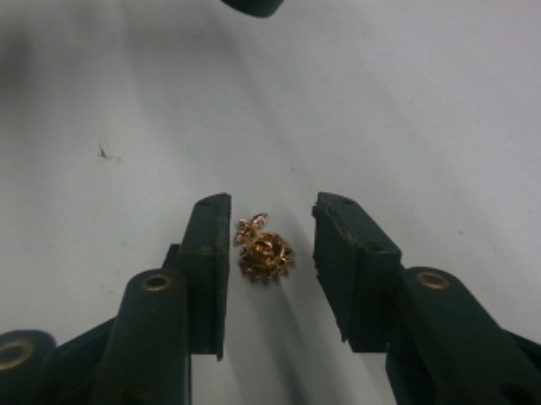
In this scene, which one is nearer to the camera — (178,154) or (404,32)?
(178,154)

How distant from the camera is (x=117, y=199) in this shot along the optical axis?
123mm

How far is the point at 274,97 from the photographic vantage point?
0.491 ft

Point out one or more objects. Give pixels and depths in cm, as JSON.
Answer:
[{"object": "small gold ornament", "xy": [264, 252], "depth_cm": 11.2}]

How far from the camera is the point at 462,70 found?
16.0 centimetres

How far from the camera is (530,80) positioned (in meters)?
0.157

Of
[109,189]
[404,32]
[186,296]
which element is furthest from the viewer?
[404,32]

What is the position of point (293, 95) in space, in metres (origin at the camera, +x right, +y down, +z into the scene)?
(0.009, -0.044, 0.151)

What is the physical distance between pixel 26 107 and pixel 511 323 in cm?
18.7

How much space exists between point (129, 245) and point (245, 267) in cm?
3.8

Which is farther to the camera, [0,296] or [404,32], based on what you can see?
[404,32]

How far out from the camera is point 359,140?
0.139 m

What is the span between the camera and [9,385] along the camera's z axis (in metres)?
0.045

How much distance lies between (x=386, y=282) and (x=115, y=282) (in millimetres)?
79

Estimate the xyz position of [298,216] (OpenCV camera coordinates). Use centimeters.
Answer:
(0.9, 0.5, 12.2)

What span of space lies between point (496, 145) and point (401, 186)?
0.135 ft

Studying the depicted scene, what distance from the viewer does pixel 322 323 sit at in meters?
0.105

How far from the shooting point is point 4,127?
0.138m
